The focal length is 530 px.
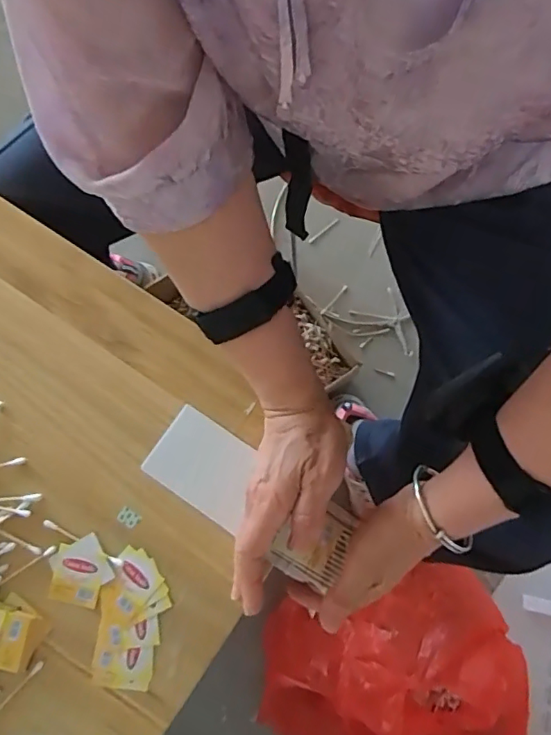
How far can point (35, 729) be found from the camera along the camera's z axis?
0.403 meters

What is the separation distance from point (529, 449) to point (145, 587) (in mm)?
299

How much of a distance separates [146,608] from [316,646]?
43.1cm

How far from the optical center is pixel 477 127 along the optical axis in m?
0.234

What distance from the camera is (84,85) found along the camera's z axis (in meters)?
0.257

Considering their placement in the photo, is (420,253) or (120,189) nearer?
(120,189)

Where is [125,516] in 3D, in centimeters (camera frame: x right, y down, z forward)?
(-12.0, 11.9, 42.8)

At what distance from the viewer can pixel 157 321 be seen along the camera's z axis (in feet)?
1.478

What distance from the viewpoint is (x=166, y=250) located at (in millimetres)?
323

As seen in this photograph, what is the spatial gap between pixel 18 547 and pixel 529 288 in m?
0.460

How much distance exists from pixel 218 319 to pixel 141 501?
180 millimetres

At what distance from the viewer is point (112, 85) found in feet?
0.845

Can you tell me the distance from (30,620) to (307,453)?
0.255 m

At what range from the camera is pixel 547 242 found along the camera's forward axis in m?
0.428

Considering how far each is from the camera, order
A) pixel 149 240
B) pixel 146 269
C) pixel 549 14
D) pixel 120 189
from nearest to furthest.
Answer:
pixel 549 14 < pixel 120 189 < pixel 149 240 < pixel 146 269

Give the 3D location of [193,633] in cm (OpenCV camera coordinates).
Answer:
(-6.2, 20.3, 41.0)

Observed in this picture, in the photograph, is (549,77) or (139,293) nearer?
(549,77)

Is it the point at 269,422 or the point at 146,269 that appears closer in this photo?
the point at 269,422

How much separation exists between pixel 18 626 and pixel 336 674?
1.584 feet

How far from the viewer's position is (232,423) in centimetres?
43.5

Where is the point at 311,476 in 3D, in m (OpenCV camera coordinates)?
(0.024, 0.071, 0.349)

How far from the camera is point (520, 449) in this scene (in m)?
0.313

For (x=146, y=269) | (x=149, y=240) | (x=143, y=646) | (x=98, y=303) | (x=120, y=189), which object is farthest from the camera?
(x=146, y=269)
